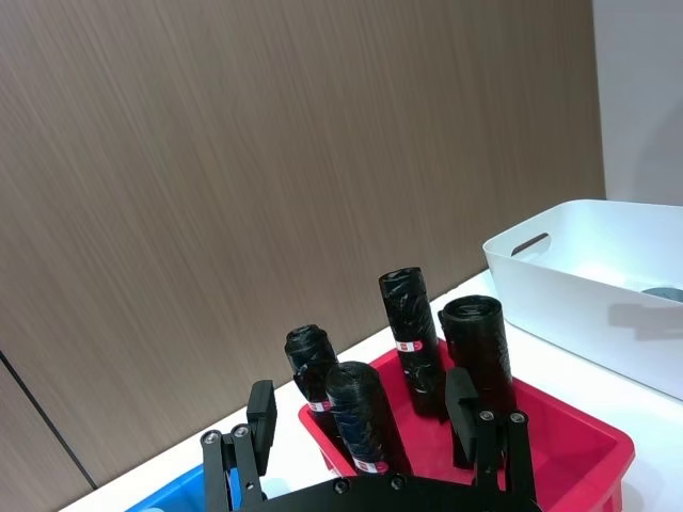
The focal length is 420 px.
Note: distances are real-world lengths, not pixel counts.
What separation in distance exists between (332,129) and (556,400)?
413 mm

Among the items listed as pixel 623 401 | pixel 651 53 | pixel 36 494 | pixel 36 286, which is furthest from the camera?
pixel 651 53

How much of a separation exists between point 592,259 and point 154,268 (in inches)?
23.92

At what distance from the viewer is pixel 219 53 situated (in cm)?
49.0

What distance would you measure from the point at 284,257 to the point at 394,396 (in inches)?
9.04

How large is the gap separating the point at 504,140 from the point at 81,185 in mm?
624

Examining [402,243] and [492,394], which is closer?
[492,394]

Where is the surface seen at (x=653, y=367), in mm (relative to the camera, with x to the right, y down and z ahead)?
(295, 112, 397)

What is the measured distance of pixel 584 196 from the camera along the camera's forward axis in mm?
832

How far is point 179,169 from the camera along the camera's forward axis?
49.5 cm

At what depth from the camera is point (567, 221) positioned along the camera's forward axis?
617 mm

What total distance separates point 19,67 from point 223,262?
287mm

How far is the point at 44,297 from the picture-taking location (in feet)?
1.495

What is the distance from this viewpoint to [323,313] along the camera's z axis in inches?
24.36

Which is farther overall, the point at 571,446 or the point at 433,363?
the point at 433,363

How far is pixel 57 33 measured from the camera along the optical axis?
42.0cm

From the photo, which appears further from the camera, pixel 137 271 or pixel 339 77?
pixel 339 77

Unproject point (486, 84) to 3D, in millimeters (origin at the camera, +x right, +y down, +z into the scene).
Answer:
(229, -265, 670)

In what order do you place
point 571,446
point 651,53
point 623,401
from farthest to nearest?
1. point 651,53
2. point 623,401
3. point 571,446

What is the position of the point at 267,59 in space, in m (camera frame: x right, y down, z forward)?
(-0.094, -0.235, 0.516)

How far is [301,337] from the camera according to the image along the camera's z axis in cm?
38.9

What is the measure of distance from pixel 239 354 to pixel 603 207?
542 millimetres

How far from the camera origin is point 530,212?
0.773 metres
